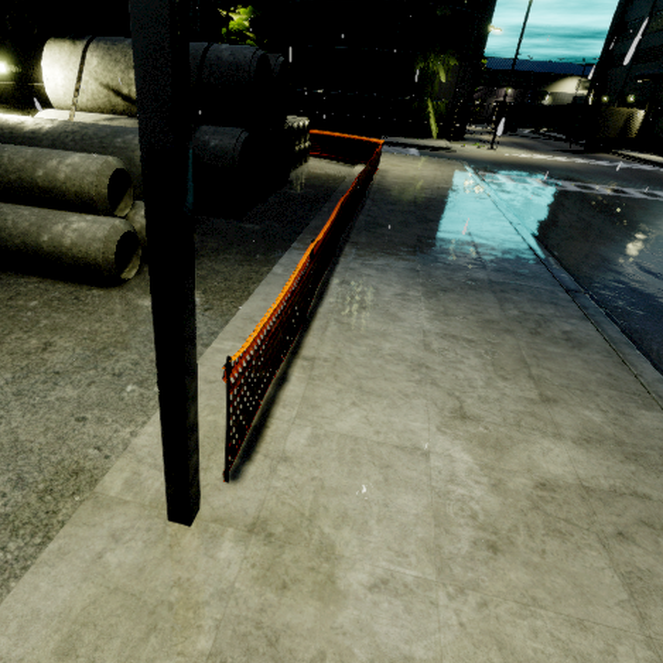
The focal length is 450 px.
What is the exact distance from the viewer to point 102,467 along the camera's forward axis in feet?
11.7

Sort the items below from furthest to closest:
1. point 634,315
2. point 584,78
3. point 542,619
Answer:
1. point 584,78
2. point 634,315
3. point 542,619

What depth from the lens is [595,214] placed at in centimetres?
1679

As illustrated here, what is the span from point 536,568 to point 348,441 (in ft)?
5.37

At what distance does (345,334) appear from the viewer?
19.4 ft

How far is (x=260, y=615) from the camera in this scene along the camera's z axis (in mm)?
2615

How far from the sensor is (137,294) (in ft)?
21.5

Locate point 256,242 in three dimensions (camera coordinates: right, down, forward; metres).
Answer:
(-1.63, -1.87, 9.47)

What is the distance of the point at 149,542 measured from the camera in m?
2.90

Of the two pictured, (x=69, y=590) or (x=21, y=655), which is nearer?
(x=21, y=655)

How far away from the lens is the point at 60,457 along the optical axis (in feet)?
11.8

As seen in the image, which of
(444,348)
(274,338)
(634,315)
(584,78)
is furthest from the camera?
(584,78)

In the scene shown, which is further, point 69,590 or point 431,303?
point 431,303

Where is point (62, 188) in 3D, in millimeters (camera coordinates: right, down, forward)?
(-4110, -2170, 6520)

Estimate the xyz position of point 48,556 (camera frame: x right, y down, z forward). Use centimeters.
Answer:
(-181, 144, 270)

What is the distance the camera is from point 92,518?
2990mm

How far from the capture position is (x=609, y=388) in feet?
18.2

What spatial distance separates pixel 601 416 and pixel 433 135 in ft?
119

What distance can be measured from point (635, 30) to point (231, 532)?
238 feet

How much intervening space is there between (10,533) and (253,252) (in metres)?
6.68

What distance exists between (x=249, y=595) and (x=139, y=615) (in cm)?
64

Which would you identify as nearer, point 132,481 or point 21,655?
point 21,655

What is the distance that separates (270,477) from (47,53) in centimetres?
1284
